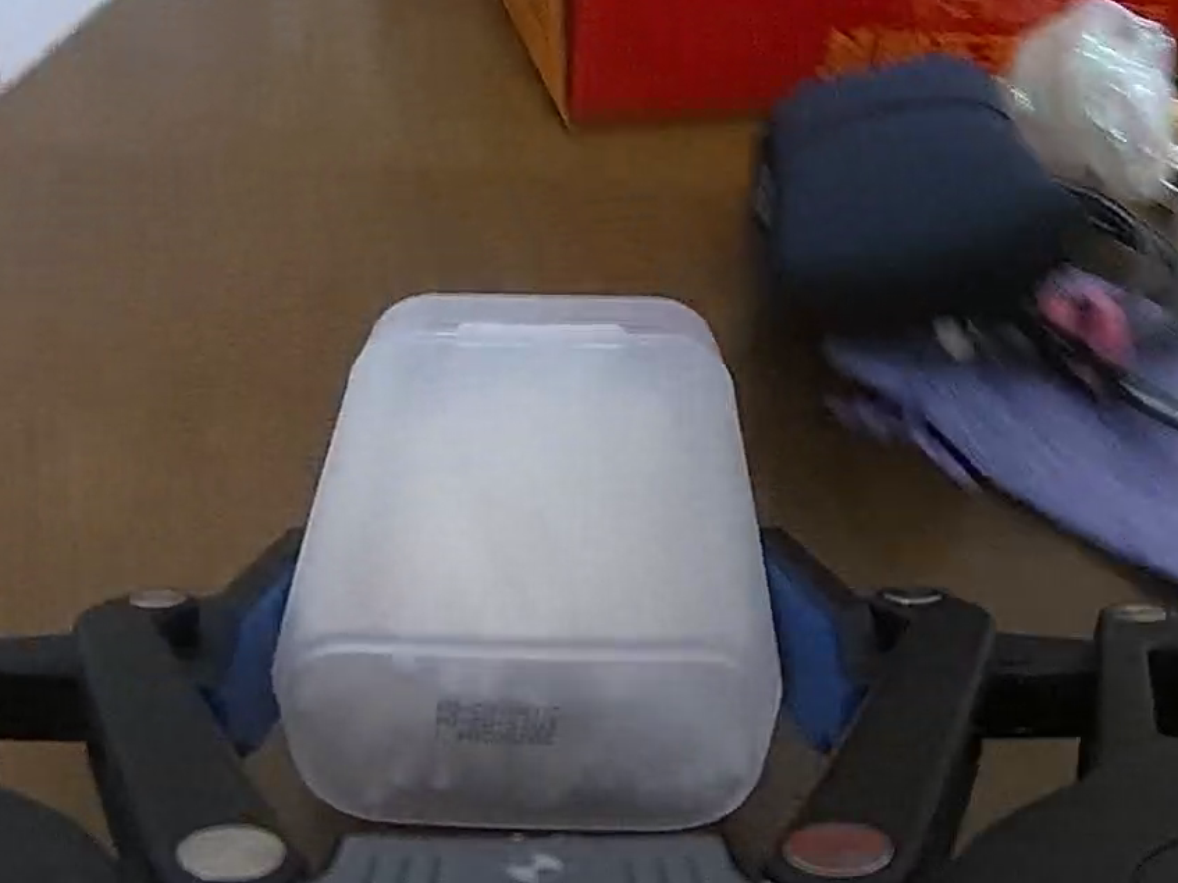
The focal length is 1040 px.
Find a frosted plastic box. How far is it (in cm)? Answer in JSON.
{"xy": [529, 558], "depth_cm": 11.7}
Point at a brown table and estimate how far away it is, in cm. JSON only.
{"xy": [103, 253], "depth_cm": 26.7}
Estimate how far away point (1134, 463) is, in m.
0.20
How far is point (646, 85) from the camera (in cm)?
31.0
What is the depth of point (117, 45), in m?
0.38
